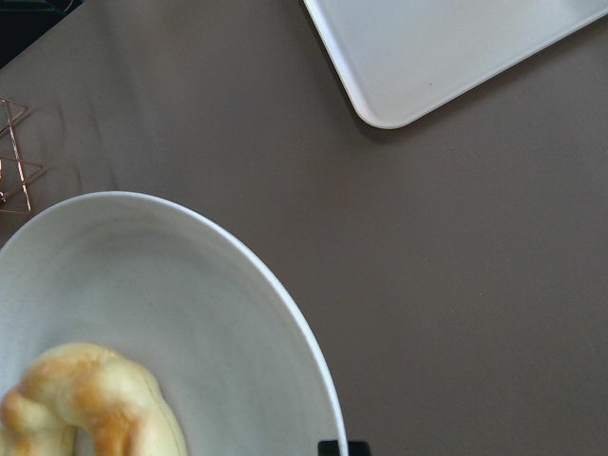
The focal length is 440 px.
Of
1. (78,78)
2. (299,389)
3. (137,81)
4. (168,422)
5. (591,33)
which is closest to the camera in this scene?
(299,389)

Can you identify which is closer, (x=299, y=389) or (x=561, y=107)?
(x=299, y=389)

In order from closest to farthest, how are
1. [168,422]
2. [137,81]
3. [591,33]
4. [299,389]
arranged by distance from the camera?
[299,389] < [168,422] < [591,33] < [137,81]

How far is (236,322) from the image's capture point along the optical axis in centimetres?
18.0

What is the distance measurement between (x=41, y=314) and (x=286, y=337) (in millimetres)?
127

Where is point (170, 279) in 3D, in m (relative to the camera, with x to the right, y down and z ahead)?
(-0.058, 0.023, 0.191)

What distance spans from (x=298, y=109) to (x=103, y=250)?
0.264m

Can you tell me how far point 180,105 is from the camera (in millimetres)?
471

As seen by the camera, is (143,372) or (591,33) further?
(591,33)

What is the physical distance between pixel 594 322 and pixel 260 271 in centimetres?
26.9

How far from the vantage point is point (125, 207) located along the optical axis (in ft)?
0.600

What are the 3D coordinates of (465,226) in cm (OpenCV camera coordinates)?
(12.7, 0.0, 35.0)

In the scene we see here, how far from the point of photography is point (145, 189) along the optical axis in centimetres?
48.1

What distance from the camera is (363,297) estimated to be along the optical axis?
378mm

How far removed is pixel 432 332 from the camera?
0.354 meters

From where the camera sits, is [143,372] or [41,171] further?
[41,171]

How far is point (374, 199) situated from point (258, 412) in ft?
0.785

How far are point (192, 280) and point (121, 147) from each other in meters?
0.371

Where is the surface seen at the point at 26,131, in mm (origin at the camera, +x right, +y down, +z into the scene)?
(-362, -123, 568)

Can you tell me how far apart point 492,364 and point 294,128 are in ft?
0.864

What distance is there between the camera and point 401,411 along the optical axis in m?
0.358

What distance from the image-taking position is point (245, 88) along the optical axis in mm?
441

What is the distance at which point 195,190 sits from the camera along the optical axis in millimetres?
456
